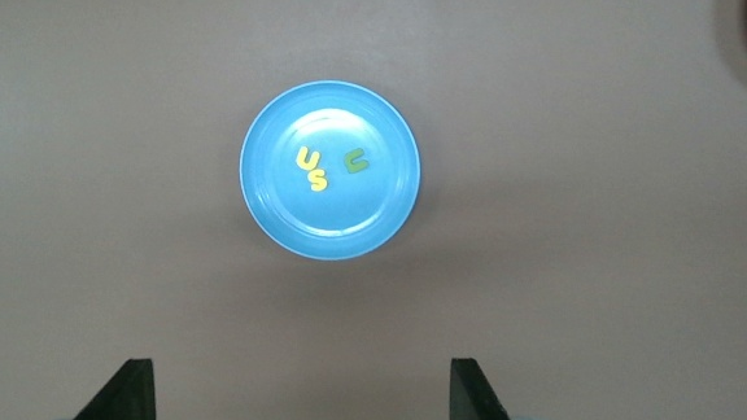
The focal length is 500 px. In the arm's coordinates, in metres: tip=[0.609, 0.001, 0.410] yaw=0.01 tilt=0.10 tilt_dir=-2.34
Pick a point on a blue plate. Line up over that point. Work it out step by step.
Blue plate: at (330, 167)
Where the gripper would land: (351, 178)
Offset right in the image ≈ -0.024 m
Offset up in the image ≈ 0.011 m
Image right, in the arm's axes = (cos(yaw), sin(yaw)) = (cos(0.01), sin(0.01)) = (1.000, 0.010)
Image up, in the arm's axes = (-sin(yaw), cos(yaw)) = (-0.010, 1.000)
Move = offset right * image right + offset up * image up = -0.024 * (1.000, 0.010) + 0.011 * (-0.010, 1.000) = (-0.024, 0.011) m
Target = tip + move = (0.609, 0.001) + (-0.024, 0.011) = (0.585, 0.012) m
Distance to move = sqrt((-0.024)^2 + 0.011^2) = 0.026 m
Lined up before the move (within 0.02 m)? 0.026 >= 0.02, so no
